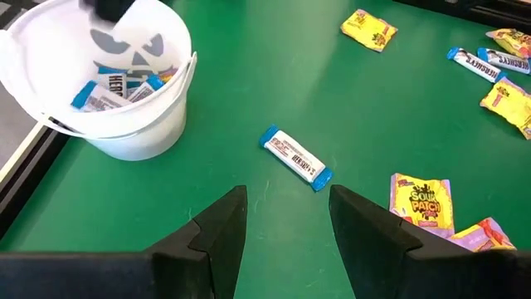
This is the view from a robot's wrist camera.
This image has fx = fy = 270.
For the arm to point straight at the white bucket at (58,44), its up/down shift in the gripper's own frame is 6 centimeters up.
The forward distance from the fingertips along the approach axis to the white bucket at (58,44) is 18 centimeters.
With respect to the gripper tips, the lateral displacement of the white bucket at (58,44) is 21 centimeters to the left.
